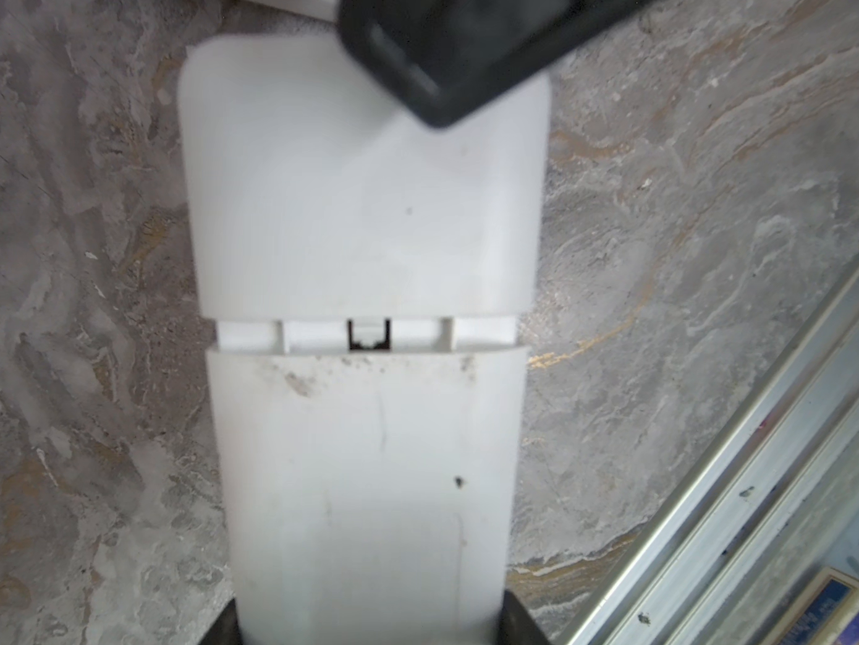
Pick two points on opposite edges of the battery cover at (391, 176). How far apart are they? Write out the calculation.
Real span ≈ 5.6 cm
Edges: (185, 178), (544, 175)
Span in pixels = √((544 - 185)² + (178 - 175)²) = 359 px
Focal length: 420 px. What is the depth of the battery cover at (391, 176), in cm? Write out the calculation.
Depth = focal length × real span / span in pixels = 420 × 5.6 / 359 = 6.6 cm
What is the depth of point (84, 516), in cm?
16.2
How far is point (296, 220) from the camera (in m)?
0.060
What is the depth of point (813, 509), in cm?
21.5
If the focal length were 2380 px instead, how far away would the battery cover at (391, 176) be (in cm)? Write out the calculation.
Depth = focal length × real span / span in pixels = 2380 × 5.6 / 359 = 37.1 cm
